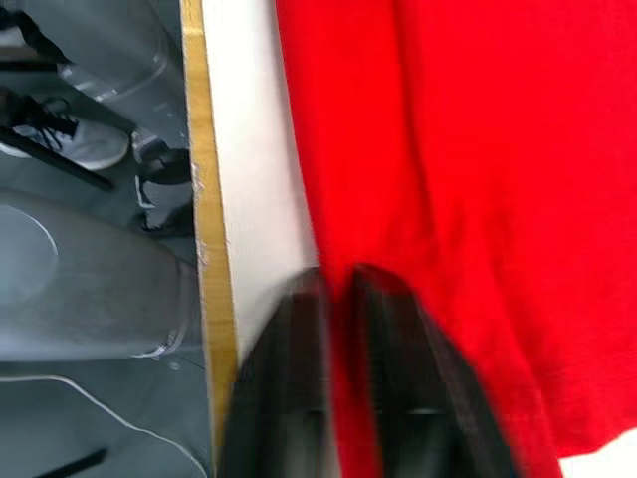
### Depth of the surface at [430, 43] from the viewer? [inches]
4.5 in

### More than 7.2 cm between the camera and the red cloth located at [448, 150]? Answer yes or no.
yes

